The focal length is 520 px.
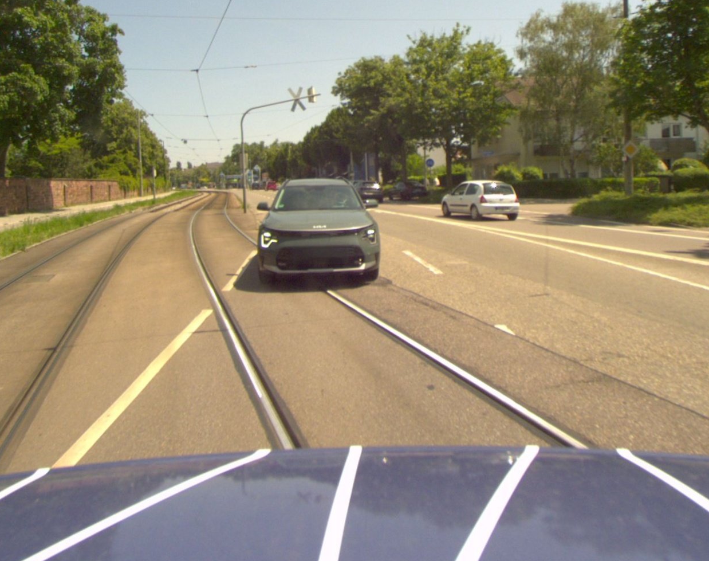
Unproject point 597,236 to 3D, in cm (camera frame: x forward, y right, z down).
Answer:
(1418, 663, -125)

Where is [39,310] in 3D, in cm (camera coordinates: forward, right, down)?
(738, -433, 37)

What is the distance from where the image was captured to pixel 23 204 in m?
29.3

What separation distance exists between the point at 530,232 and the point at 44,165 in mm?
76519

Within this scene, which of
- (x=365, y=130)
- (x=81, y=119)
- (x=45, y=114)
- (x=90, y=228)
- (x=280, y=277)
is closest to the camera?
(x=280, y=277)

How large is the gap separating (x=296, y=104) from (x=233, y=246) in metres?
14.1

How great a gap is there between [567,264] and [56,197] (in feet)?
116

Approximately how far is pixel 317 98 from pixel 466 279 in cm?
1973

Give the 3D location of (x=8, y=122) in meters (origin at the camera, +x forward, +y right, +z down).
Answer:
(25.07, -17.22, -7.83)

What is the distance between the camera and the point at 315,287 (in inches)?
323

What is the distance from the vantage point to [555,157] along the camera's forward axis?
3994 centimetres

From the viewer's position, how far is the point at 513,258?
10.5 m

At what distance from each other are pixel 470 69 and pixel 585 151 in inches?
471

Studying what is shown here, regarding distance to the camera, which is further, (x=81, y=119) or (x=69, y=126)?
(x=81, y=119)

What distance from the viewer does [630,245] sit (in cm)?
1199

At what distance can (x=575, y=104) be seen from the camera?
104 ft

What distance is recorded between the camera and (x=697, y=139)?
40.8 meters

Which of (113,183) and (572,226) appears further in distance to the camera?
(113,183)

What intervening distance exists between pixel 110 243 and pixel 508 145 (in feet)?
115

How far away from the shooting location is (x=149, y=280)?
30.2 feet

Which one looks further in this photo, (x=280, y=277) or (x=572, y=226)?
(x=572, y=226)

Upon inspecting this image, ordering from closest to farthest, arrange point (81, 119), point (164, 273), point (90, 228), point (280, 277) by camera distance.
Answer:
point (280, 277)
point (164, 273)
point (90, 228)
point (81, 119)

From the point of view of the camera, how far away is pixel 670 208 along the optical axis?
1713 cm
